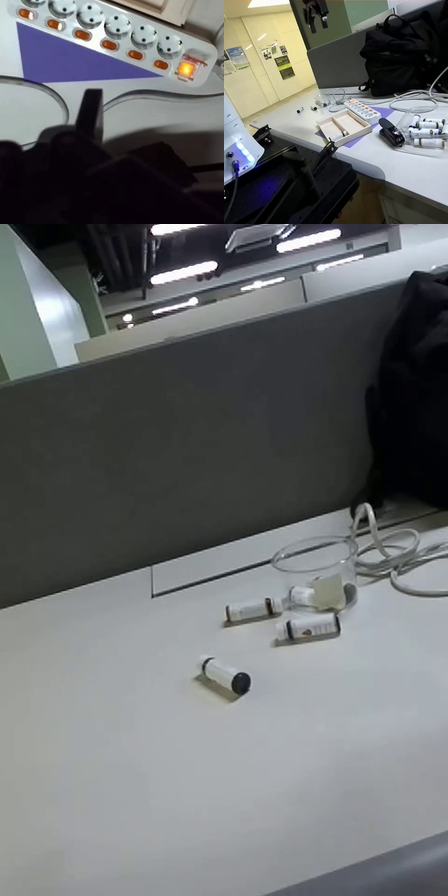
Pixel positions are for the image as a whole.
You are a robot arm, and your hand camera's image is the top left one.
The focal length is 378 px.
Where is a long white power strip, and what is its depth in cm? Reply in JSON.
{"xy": [101, 31], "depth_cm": 55.0}
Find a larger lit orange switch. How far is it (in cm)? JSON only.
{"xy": [186, 69], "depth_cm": 57.4}
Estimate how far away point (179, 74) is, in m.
0.578
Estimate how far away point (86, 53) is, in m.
0.600
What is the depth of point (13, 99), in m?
0.618
